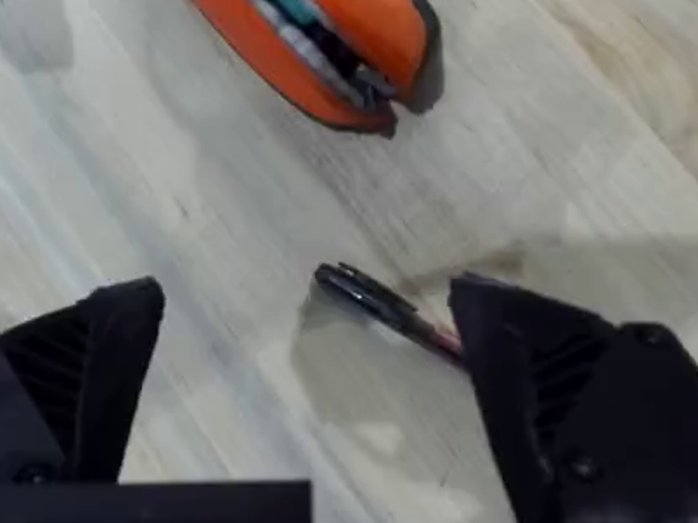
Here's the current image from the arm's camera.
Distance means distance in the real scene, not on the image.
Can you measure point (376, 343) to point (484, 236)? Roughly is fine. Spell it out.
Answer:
eight centimetres
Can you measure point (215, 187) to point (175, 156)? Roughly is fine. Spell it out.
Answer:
three centimetres
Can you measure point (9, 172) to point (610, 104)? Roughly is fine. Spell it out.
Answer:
thirty-five centimetres
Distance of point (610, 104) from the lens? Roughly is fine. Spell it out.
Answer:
thirty centimetres
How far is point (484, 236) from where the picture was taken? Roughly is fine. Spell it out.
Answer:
thirty-two centimetres
